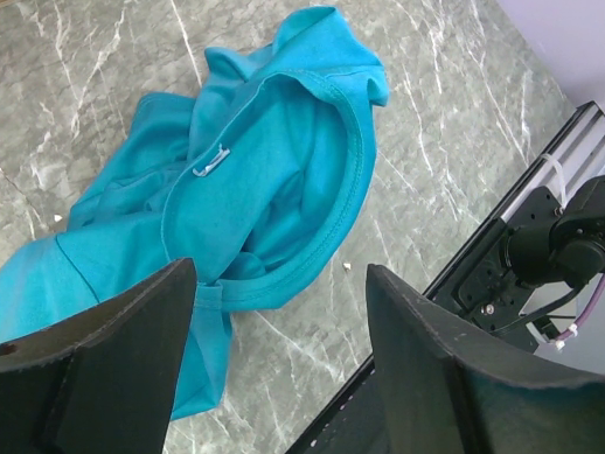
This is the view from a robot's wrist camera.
3D distance between pixel <72, 117> and pixel <240, 106> (centimetres):
15.5
pixel <298, 362>/pixel <240, 106> farther from lens:
pixel <298, 362>
measured depth of pixel <402, 393> (centimetres):
10.1
nearest pick (pixel <28, 114>, pixel <89, 385>):
pixel <89, 385>
pixel <72, 117> camera range (centimetres):
35.8
